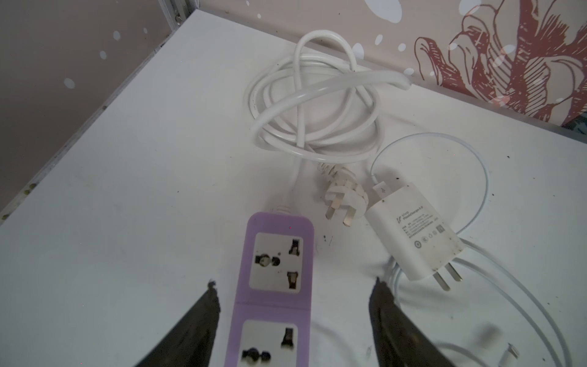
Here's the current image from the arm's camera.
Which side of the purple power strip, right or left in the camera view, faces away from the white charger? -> Left
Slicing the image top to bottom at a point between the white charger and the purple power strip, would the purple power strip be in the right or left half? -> Left
